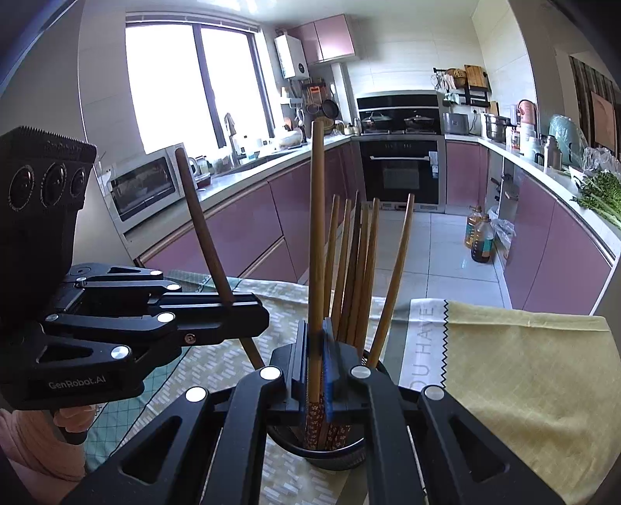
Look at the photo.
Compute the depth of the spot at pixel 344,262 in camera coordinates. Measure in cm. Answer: about 16.5 cm
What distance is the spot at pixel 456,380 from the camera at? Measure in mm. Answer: about 202 mm
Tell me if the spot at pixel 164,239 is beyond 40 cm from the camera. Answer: yes
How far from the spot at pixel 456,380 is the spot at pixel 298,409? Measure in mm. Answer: about 222 mm
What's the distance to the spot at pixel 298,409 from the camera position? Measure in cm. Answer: about 6.7 cm
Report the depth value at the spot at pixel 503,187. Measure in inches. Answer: about 44.2 in
